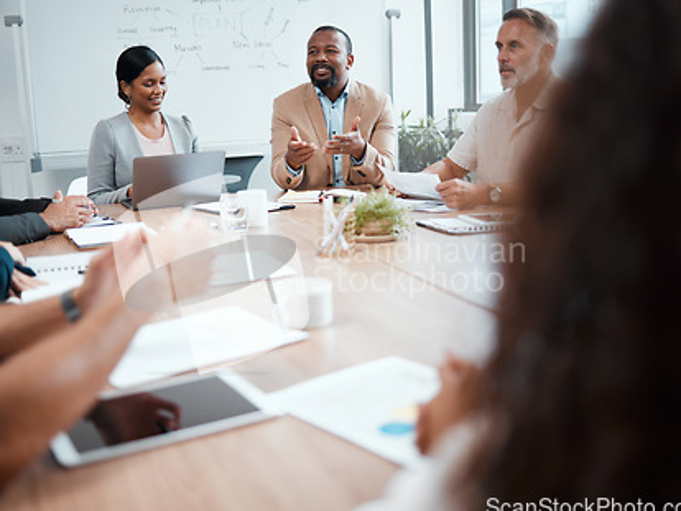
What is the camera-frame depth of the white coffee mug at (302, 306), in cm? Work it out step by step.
Edges: (276, 304), (333, 304)
Real size parallel to the image plane ≈ 10.5 cm
Size in pixels = 333 - 276 = 57 px
Focal length ≈ 680 px
Distance = focal length * real size / size in pixels = 680 * 10.5 / 57 = 125.3 cm
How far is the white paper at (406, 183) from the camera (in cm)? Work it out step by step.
Edges: (382, 172), (440, 180)
Real size parallel to the image plane ≈ 24.3 cm
Size in pixels = sqrt((440 - 382)^2 + (180 - 172)^2) = 59 px
Distance = focal length * real size / size in pixels = 680 * 24.3 / 59 = 280.1 cm
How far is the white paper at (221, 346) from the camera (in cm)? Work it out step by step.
Edges: (110, 382), (307, 332)
Real size parallel to the image plane ≈ 35.9 cm
Size in pixels = sqrt((307 - 110)^2 + (382 - 332)^2) = 203 px
Distance = focal length * real size / size in pixels = 680 * 35.9 / 203 = 120.3 cm
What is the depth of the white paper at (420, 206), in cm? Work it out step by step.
Edges: (397, 199), (450, 210)
Real size parallel to the image plane ≈ 21.3 cm
Size in pixels = sqrt((450 - 397)^2 + (210 - 199)^2) = 54 px
Distance = focal length * real size / size in pixels = 680 * 21.3 / 54 = 268.2 cm
